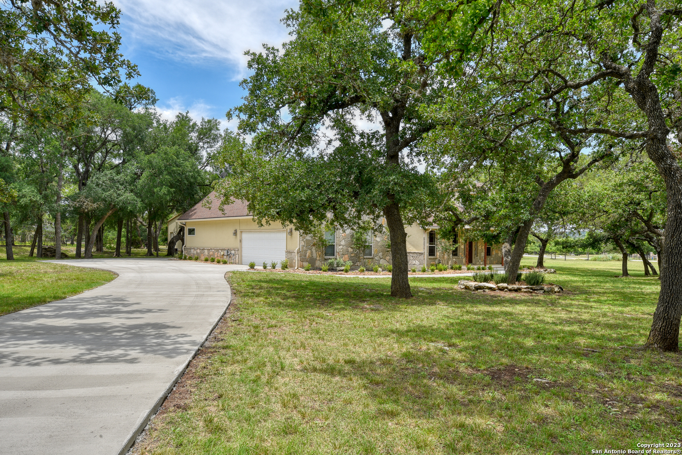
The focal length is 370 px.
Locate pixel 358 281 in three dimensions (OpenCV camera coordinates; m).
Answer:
(0.72, 2.22, 15.12)

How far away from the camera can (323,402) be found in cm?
361

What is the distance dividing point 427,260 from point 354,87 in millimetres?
13589

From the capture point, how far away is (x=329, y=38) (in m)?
8.10

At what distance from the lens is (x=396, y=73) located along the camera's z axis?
9.87 m

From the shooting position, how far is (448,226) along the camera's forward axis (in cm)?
1459

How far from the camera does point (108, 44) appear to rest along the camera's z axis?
7082 mm

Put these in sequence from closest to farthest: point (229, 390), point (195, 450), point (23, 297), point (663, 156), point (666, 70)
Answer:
1. point (195, 450)
2. point (229, 390)
3. point (663, 156)
4. point (666, 70)
5. point (23, 297)

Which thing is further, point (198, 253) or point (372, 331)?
point (198, 253)

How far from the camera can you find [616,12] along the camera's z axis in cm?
734

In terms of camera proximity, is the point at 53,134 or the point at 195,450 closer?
the point at 195,450

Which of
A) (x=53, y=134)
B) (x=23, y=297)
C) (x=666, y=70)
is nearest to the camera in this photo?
(x=666, y=70)

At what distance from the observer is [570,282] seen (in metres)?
16.8

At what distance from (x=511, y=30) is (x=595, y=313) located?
273 inches

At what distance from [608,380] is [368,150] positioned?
8.21 m

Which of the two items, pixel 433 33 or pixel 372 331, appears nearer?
pixel 433 33

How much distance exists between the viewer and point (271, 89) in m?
9.71

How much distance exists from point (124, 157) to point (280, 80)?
2363cm

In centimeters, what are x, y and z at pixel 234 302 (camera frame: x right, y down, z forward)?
(-266, 187, 911)

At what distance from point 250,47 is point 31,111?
17.9 ft

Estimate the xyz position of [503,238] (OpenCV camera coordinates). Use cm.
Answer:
(773, 51, 1745)

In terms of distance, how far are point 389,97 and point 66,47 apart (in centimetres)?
676

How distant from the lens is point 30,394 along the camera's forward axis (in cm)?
342
